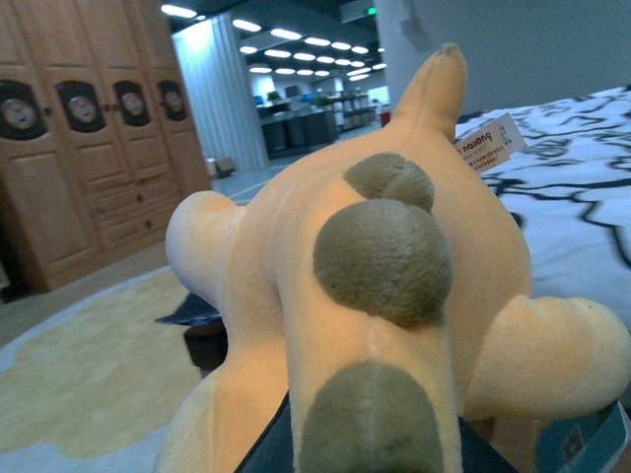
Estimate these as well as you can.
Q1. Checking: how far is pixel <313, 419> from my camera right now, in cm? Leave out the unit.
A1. 6.4

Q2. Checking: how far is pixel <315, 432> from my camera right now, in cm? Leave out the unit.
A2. 6.2

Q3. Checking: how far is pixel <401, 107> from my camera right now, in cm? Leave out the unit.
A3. 17.4

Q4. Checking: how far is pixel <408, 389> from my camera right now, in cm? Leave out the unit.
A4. 6.0

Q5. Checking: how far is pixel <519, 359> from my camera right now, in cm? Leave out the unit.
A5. 11.9

